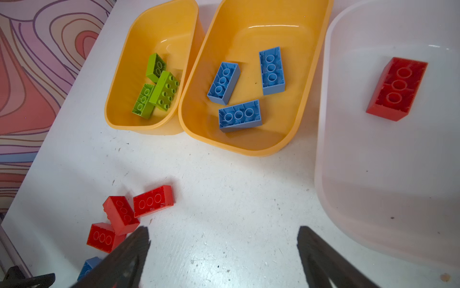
Measured from the camera, the studded blue brick at pixel <229, 72> is 268 mm away.
At its longest, the studded blue brick at pixel <229, 72> measures roughly 70 mm.
The vector from the studded blue brick at pixel <229, 72> to the yellow tub at pixel <251, 27> has a length of 104 mm.
From where the picture was taken, the yellow tub at pixel <251, 27> is about 297 mm away.
